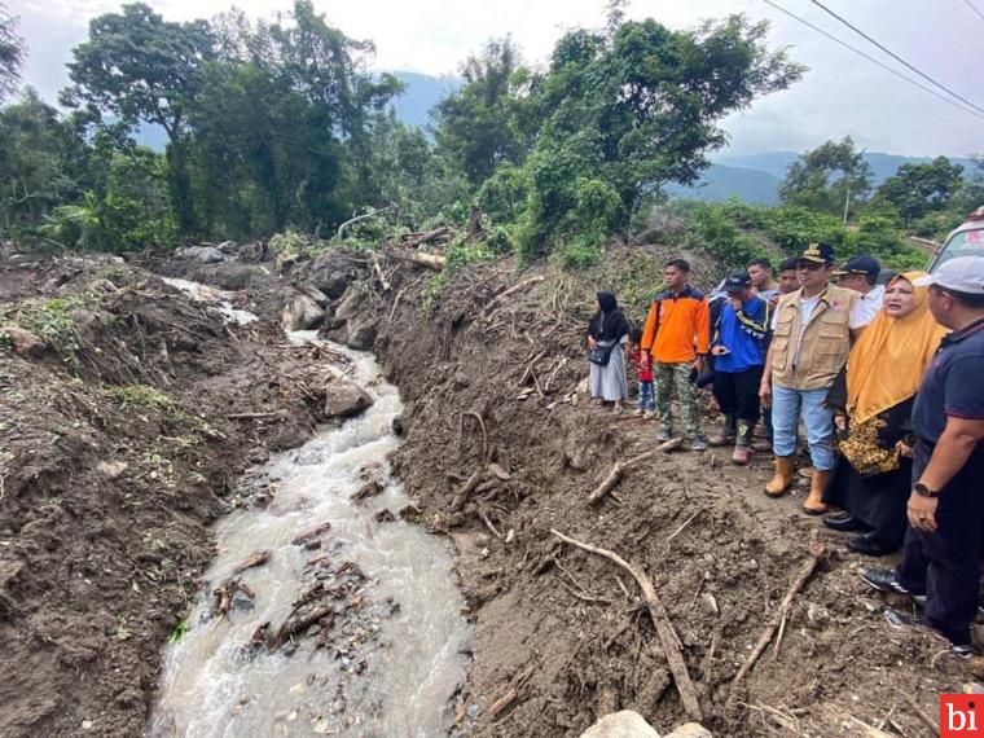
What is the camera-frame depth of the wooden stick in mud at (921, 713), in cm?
225.0
